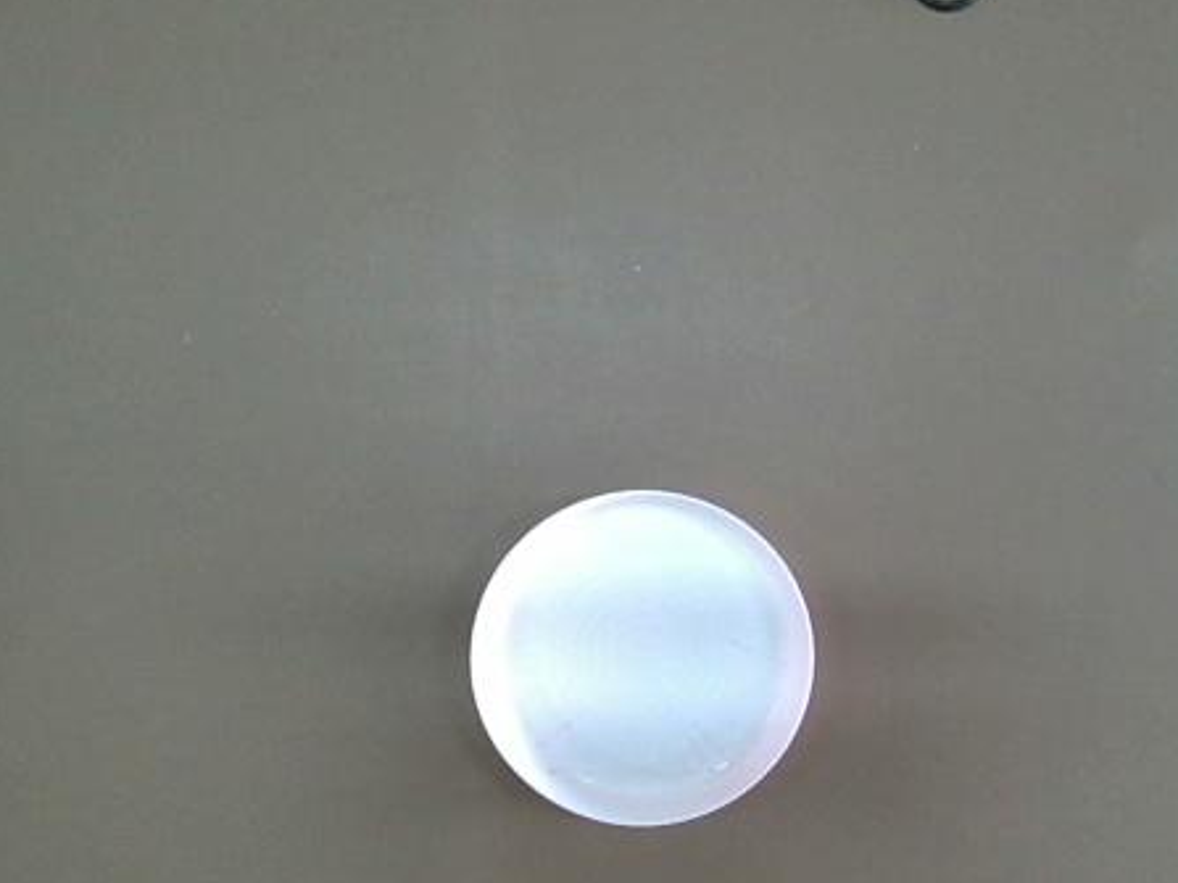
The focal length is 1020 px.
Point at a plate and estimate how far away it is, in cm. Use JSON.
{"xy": [641, 652], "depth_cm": 55.8}
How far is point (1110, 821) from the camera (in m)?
0.587
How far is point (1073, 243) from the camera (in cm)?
54.6
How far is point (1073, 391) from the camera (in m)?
0.556
